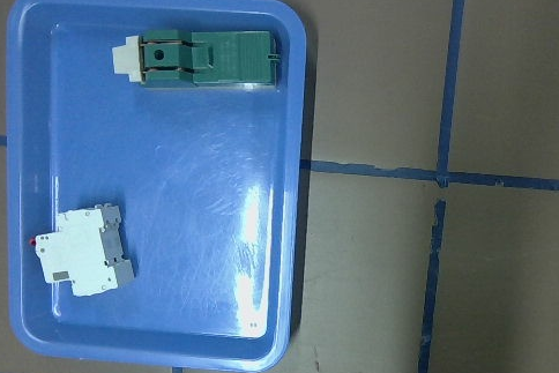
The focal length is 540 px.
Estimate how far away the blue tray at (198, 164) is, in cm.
48.8
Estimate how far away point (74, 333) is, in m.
0.519
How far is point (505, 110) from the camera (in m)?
0.483
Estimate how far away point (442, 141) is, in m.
0.489
